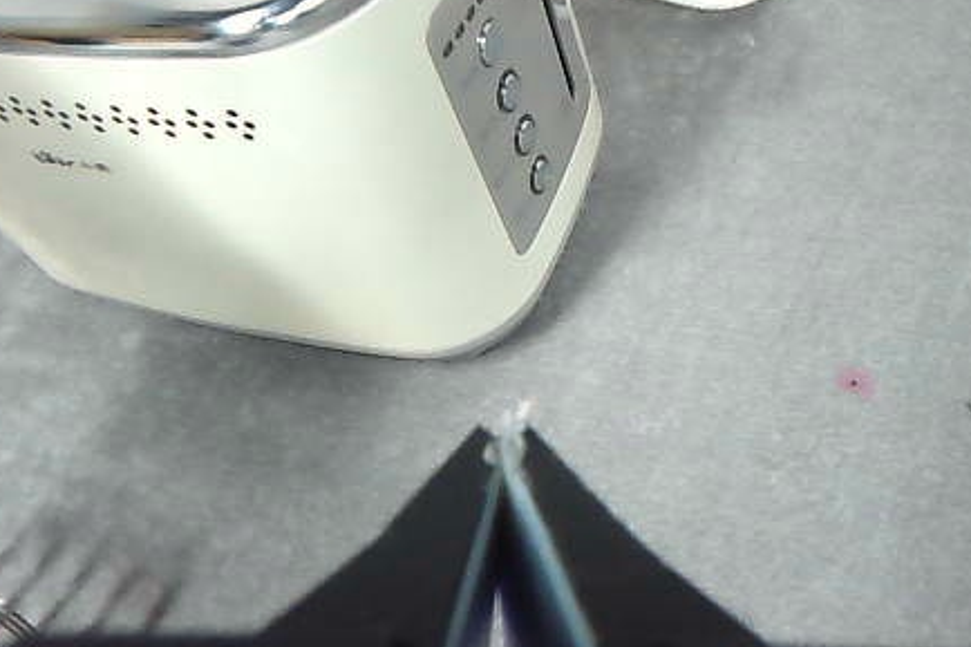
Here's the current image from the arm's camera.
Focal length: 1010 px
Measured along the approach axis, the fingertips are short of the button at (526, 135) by 21.6 cm.
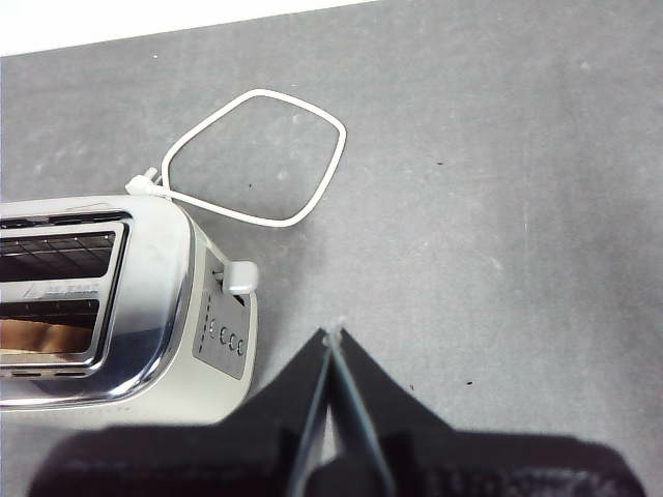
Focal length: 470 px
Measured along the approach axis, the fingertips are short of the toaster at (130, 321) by 15.5 cm.
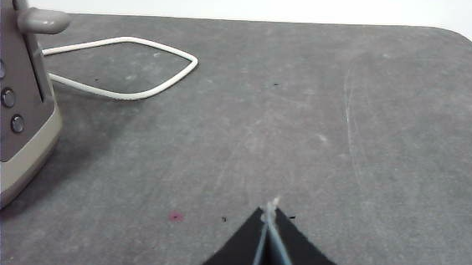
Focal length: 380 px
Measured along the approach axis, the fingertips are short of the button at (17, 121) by 14.2 cm.
